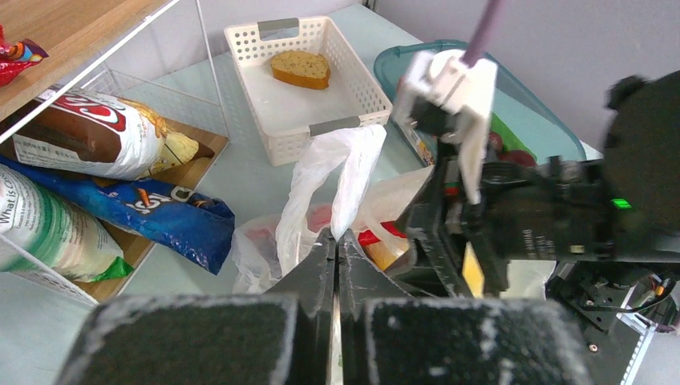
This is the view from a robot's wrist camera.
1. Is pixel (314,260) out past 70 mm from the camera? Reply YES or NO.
YES.
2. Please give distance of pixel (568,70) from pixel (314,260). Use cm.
78.4 cm.
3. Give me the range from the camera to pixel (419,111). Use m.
0.166 m.
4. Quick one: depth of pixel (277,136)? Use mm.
483 mm.
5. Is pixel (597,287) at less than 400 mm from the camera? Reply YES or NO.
NO.
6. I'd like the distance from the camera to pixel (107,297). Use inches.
15.9 in.
